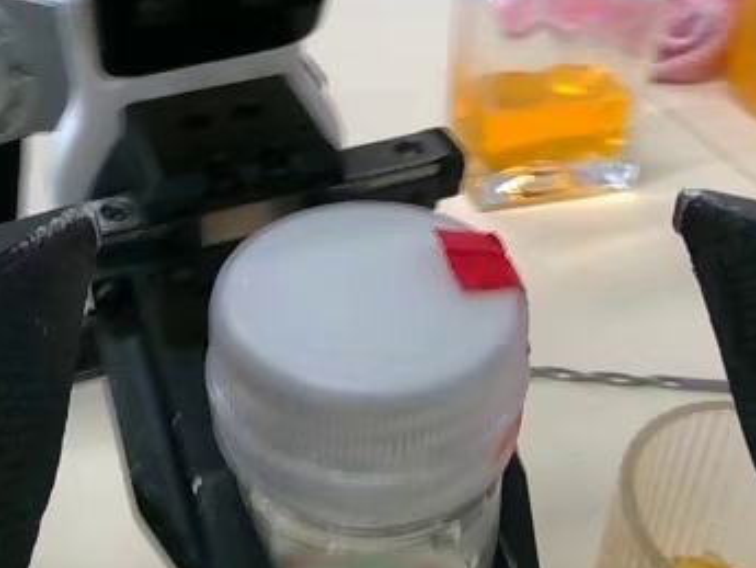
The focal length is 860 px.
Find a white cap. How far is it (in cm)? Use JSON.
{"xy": [367, 378], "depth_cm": 8.2}
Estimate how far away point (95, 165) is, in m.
0.16
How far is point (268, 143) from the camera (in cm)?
15.1
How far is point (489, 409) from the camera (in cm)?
8.7
